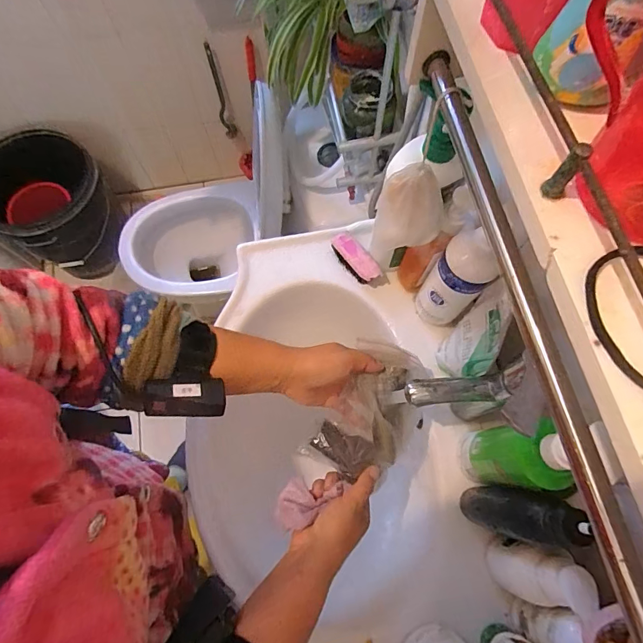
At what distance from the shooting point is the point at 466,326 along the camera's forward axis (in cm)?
51.6

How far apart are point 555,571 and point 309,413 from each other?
0.31 meters

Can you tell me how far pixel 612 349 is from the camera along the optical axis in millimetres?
199

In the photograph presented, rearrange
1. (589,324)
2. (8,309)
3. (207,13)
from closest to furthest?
(589,324) < (8,309) < (207,13)

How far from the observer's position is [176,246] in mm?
1417

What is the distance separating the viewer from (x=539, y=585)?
0.41 metres

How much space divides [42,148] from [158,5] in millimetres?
691

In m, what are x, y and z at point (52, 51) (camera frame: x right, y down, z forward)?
(-0.816, -0.819, 1.229)

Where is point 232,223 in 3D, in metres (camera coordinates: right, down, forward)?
(-0.300, -0.331, 1.371)

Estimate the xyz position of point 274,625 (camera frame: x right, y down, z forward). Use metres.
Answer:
(-0.042, 0.275, 0.369)

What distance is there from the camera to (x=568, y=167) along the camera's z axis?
0.686 feet

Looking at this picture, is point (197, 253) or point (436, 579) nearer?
point (436, 579)

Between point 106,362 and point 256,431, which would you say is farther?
point 256,431

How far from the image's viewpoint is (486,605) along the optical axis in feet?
1.56

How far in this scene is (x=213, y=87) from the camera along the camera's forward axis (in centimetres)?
135.9

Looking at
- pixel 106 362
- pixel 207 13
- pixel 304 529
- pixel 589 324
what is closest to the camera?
pixel 589 324

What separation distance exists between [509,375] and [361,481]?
204 millimetres

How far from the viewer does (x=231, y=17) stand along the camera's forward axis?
45.77 inches

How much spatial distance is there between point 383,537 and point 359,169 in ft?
2.18

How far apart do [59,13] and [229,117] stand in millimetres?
525

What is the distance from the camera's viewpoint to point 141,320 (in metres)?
0.37

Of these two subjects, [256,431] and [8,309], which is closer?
[8,309]

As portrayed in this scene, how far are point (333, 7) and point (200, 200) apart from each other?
0.75 meters
